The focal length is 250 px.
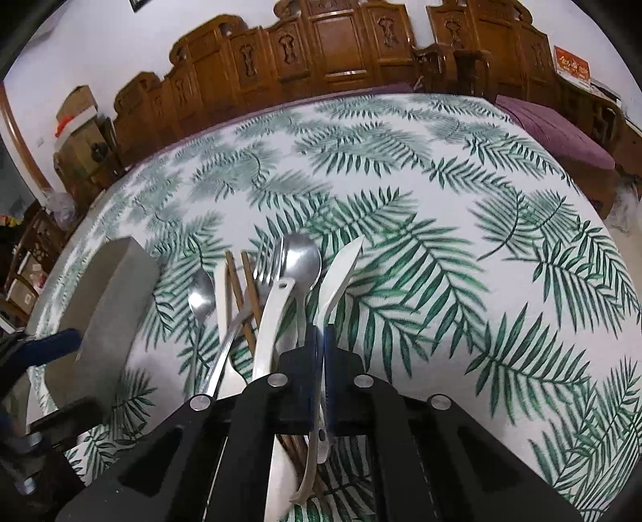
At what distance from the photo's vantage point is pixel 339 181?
26.2cm

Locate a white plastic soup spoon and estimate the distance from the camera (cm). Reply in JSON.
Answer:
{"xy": [341, 268], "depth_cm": 13.1}

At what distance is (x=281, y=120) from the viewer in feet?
1.553

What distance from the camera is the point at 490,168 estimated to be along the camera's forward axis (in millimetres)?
224

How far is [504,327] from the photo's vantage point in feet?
0.417

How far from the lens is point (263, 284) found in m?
0.191

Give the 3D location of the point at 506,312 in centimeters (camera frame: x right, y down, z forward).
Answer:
(12.8, 2.9, 13.2)

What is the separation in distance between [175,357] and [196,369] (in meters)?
0.028

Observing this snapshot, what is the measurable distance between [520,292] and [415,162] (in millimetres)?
189

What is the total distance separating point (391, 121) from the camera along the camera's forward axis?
34.7 centimetres

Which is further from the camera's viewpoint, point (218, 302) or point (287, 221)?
point (287, 221)

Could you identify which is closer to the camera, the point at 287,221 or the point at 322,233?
the point at 322,233

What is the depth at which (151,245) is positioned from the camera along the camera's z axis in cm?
29.1

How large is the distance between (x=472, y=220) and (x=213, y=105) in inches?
57.20

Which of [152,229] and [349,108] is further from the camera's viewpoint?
[349,108]

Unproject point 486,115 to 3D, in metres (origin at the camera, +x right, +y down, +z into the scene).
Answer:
(0.322, -0.299, 0.322)

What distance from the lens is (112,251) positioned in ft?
0.793
